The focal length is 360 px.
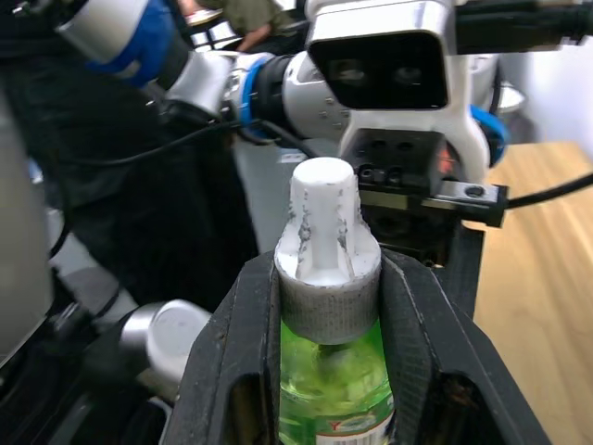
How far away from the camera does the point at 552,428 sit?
248mm

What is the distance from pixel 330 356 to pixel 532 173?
508 millimetres

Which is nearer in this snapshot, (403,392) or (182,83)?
(403,392)

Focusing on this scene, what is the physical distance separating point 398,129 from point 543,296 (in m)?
0.287

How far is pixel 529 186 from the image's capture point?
46.0 cm

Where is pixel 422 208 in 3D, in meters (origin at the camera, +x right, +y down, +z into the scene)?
(0.046, -0.006, 0.131)

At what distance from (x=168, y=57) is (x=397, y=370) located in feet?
0.884

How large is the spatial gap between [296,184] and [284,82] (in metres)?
0.199

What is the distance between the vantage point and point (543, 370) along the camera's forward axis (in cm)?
27.9

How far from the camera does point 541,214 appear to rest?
1.357 ft

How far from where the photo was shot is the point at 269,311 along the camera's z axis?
0.228ft

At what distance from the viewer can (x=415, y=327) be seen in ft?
0.215

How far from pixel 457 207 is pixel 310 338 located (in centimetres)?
7.4

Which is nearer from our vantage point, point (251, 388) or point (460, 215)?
point (251, 388)

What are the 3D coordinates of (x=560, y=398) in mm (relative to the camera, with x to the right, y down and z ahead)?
(194, 126, 262)

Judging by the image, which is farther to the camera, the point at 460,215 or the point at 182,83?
the point at 182,83

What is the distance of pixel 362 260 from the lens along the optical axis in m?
0.083

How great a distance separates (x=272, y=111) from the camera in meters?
0.274

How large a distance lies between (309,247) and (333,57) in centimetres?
6.6

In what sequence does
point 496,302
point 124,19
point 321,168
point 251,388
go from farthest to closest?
1. point 496,302
2. point 124,19
3. point 321,168
4. point 251,388

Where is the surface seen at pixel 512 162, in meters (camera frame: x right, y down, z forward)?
(0.314, -0.090, 0.515)

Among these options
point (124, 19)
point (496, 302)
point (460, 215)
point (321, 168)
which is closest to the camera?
point (321, 168)

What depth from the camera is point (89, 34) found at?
225 mm
